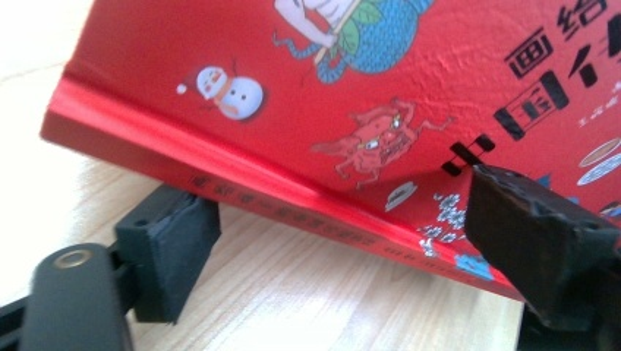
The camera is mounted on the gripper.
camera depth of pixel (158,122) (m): 0.070
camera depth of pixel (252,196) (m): 0.080
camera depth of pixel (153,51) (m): 0.062
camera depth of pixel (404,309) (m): 0.198
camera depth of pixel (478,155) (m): 0.095
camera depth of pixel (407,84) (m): 0.077
